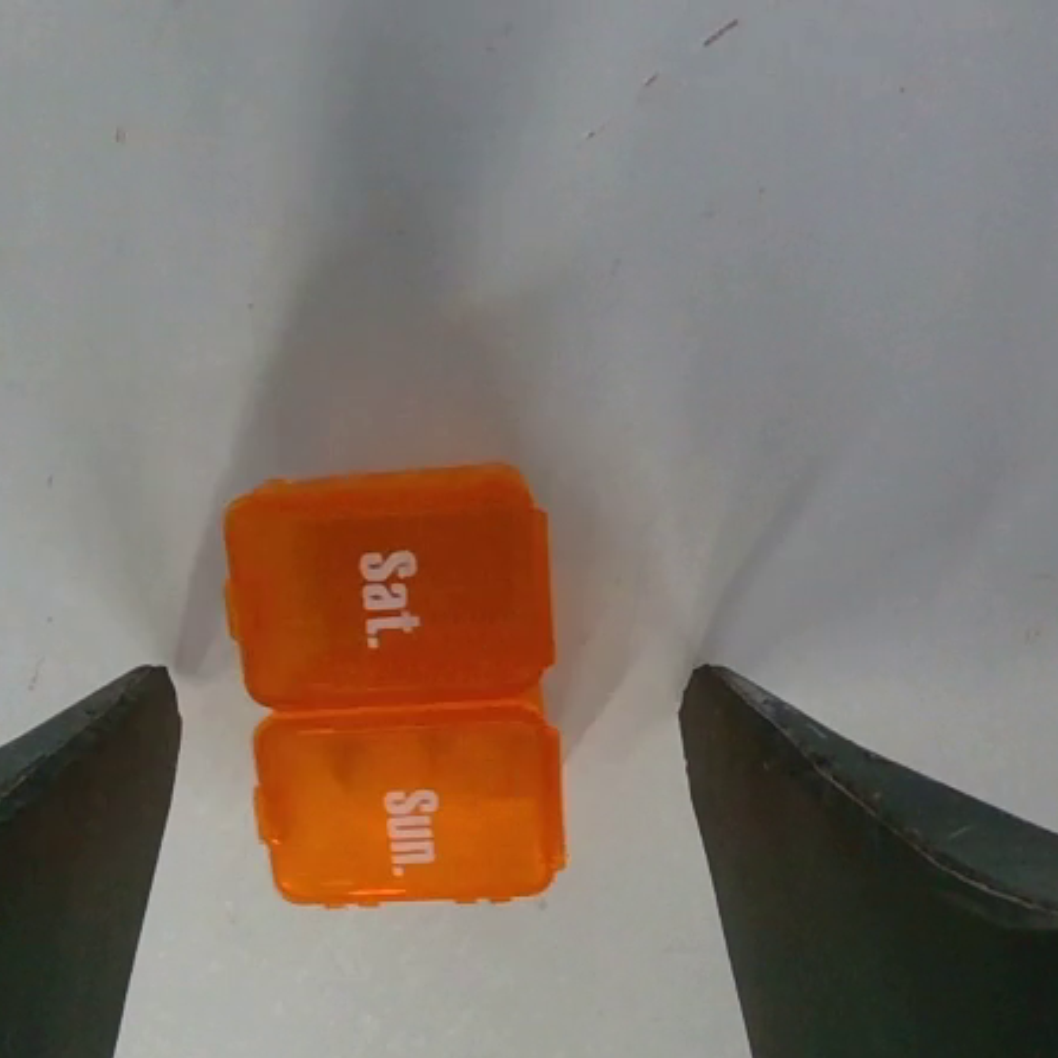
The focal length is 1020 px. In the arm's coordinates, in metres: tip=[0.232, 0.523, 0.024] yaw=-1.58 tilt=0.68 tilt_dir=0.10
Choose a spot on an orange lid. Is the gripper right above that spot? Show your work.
Orange lid: pixel (406, 793)
Going straight down, the gripper lands at: (429, 690)
Error right in the picture ≈ -0.001 m
Error up in the picture ≈ -0.008 m
Picture right, in the arm's axes = (cos(yaw), sin(yaw)) = (cos(-1.58), sin(-1.58)) = (-0.009, -1.000)
Picture up, in the arm's axes = (-sin(yaw), cos(yaw)) = (1.000, -0.009)
Move = error right × picture right + error up × picture up = -0.001 × (-0.009, -1.000) + (-0.008) × (1.000, -0.009) = (-0.008, 0.001) m
New position = tip + move = (0.232, 0.523) + (-0.008, 0.001) = (0.224, 0.524) m
Length of the move = √((-0.008)² + 0.001²) = 0.008 m
Lined up (within 0.02 m)? 0.008 < 0.02, so yes
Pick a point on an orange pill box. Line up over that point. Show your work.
Orange pill box: pixel (385, 591)
Going straight down, the gripper lands at: (429, 690)
Error right in the picture ≈ -0.003 m
Error up in the picture ≈ 0.019 m
Picture right, in the arm's axes = (cos(yaw), sin(yaw)) = (cos(-1.58), sin(-1.58)) = (-0.009, -1.000)
Picture up, in the arm's axes = (-sin(yaw), cos(yaw)) = (1.000, -0.009)
Move = error right × picture right + error up × picture up = -0.003 × (-0.009, -1.000) + 0.019 × (1.000, -0.009) = (0.019, 0.003) m
New position = tip + move = (0.232, 0.523) + (0.019, 0.003) = (0.251, 0.526) m
Length of the move = √(0.019² + 0.003²) = 0.019 m
Lined up to begin with (within 0.02 m)? 0.019 < 0.02, so yes
